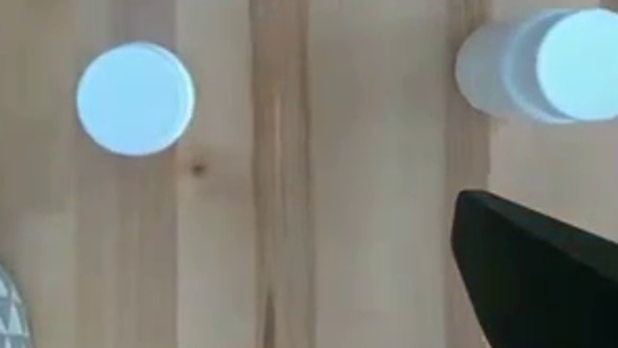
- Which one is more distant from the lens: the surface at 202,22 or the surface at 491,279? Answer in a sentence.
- The farther one is the surface at 202,22.
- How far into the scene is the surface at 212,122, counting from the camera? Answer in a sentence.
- The depth is 28.2 cm.
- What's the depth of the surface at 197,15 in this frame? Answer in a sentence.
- I'd say 27.5 cm.
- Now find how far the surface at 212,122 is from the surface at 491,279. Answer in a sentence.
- My estimate is 19.1 cm.
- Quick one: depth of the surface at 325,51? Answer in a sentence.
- The surface at 325,51 sits about 28.5 cm away.
